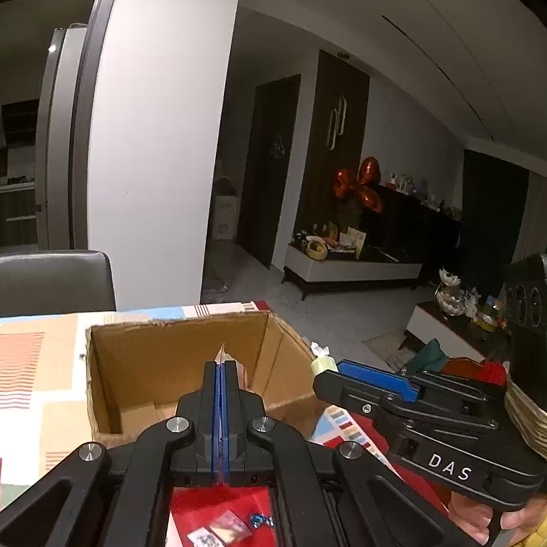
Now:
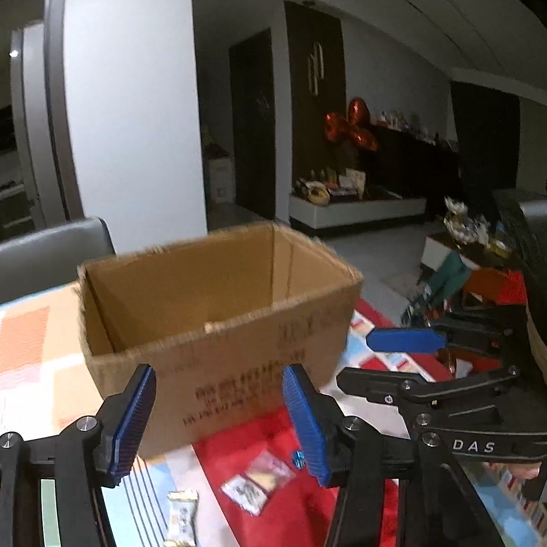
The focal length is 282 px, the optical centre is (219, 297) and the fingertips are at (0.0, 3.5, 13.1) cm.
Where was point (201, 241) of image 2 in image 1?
[200, 319]
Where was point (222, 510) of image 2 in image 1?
out of view
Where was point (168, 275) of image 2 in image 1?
[166, 345]
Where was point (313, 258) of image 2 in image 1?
[298, 353]
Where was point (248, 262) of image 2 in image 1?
[239, 342]
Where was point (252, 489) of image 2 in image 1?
[213, 540]
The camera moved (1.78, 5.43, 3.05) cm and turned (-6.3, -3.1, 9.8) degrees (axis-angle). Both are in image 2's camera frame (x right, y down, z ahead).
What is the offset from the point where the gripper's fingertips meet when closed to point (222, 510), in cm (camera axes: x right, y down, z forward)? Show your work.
Match in image 1: out of view, so can't triangulate
Depth ≈ 19.9 cm
Right of the camera ≈ 0.3 cm
Down from the camera ≈ 18.9 cm
From the fingertips = (right, down, depth) - fingertips = (0.3, 18.9, 19.9) - (0.0, 3.5, 13.1) = (0.3, 15.4, 6.8) cm
Between the fingers? no
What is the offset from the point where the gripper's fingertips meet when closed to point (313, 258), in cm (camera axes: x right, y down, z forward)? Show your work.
Match in image 1: (298, 353)
Lens distortion: too large to triangulate
Depth ≈ 28.5 cm
Right of the camera ≈ 10.0 cm
Down from the camera ≈ -4.2 cm
From the fingertips = (right, down, depth) - fingertips = (10.0, -4.2, 28.5) - (0.0, 3.5, 13.1) = (10.0, -7.7, 15.4) cm
Between the fingers? no
